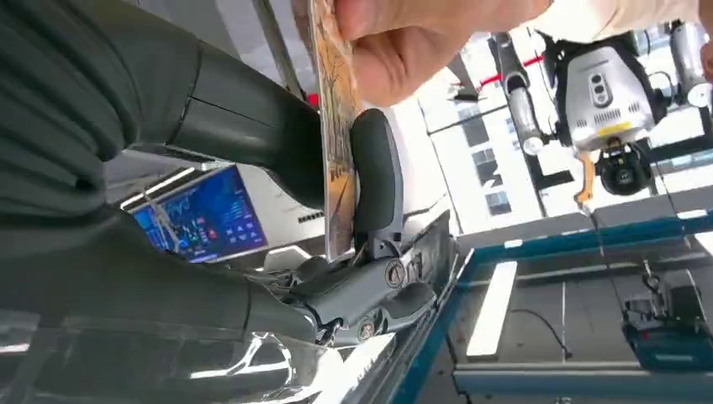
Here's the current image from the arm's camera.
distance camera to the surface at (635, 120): 1.37 m
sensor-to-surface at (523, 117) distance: 1.62 m
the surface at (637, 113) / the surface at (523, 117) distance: 0.41 m
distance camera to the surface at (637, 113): 1.36 m
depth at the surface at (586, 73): 1.42 m
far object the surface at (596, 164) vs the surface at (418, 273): the surface at (418, 273)
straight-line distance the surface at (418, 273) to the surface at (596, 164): 1.67 m
